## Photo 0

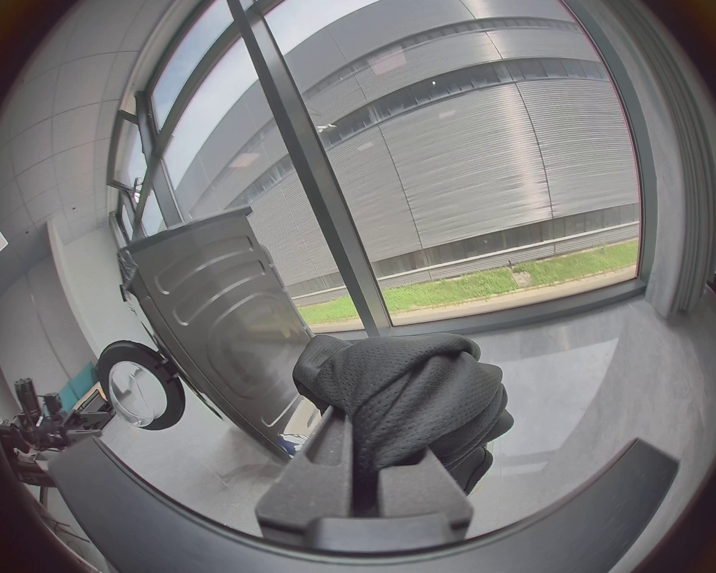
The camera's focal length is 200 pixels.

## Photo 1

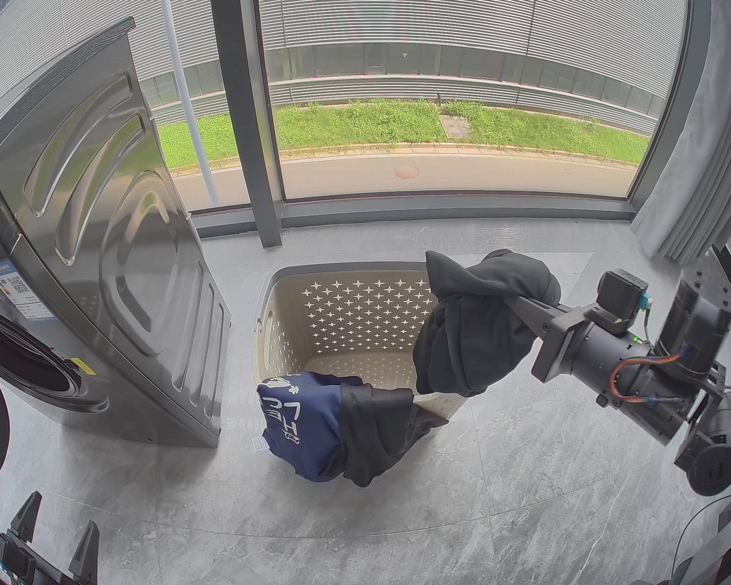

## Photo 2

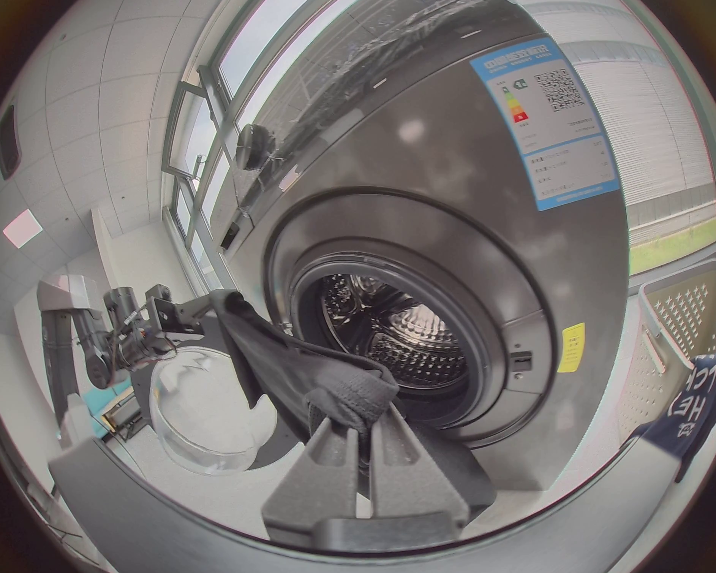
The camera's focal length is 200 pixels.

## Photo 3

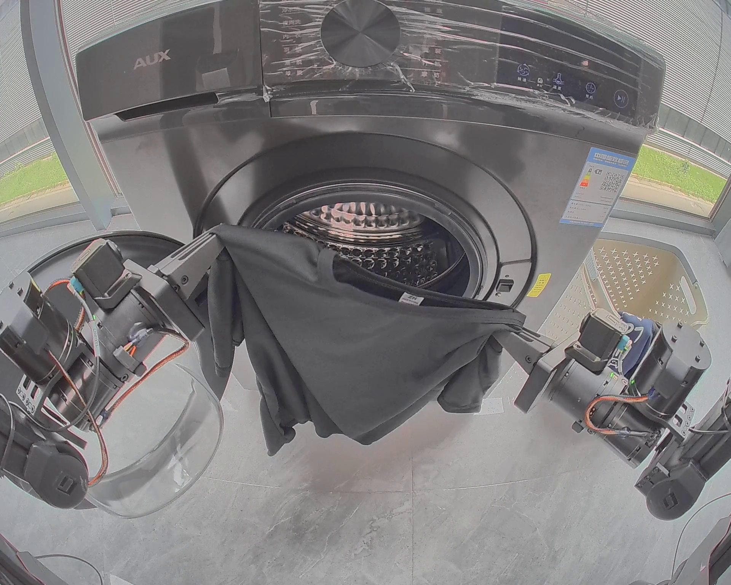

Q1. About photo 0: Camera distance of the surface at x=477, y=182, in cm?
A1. 61.7 cm

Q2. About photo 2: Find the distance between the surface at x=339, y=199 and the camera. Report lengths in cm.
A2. 17.8 cm

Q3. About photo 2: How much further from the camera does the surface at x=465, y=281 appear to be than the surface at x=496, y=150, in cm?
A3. 6.2 cm

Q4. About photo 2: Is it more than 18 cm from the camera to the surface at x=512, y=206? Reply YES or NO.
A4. NO

